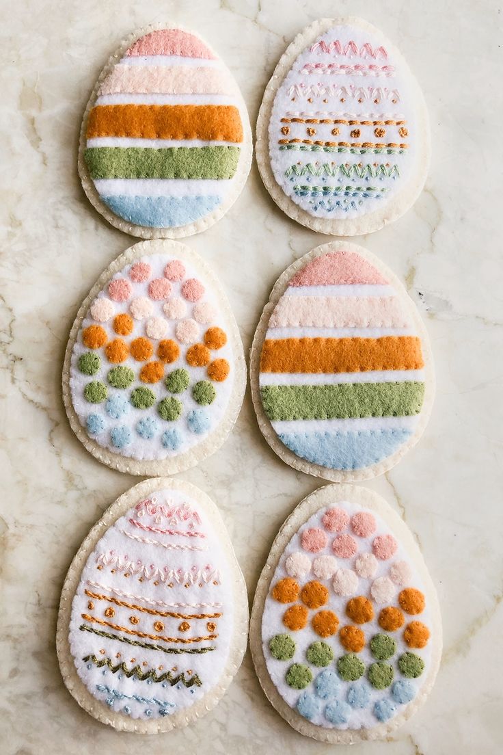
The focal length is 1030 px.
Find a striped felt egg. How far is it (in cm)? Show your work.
Pixel: (342, 364)
Edges: (335, 242), (346, 478)
Size in pixels = sqrt((346 - 335)**2 + (478 - 242)**2) = 236 px
Actual size ~ 9.2 cm
Distance from the camera = focal length * actual size / size in pixels = 1030 * 9.2 / 236 = 40.2 cm
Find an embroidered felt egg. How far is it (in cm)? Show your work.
Pixel: (344, 618)
Edges: (342, 485), (349, 743)
Size in pixels = sqrt((349 - 342)**2 + (743 - 485)**2) = 258 px
Actual size ~ 9.9 cm
Distance from the camera = focal length * actual size / size in pixels = 1030 * 9.9 / 258 = 39.5 cm
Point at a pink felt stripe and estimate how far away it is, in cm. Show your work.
Pixel: (339, 312)
Edges: (272, 312), (406, 314)
Size in pixels = sqrt((406 - 272)**2 + (314 - 312)**2) = 134 px
Actual size ~ 5.3 cm
Distance from the camera = focal length * actual size / size in pixels = 1030 * 5.3 / 134 = 40.7 cm
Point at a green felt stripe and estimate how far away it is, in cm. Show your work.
Pixel: (342, 400)
Edges: (263, 401), (423, 397)
Size in pixels = sqrt((423 - 263)**2 + (401 - 397)**2) = 160 px
Actual size ~ 6.2 cm
Distance from the camera = focal length * actual size / size in pixels = 1030 * 6.2 / 160 = 39.9 cm
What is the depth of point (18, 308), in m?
0.41
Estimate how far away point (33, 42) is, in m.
0.42
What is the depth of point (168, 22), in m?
0.42
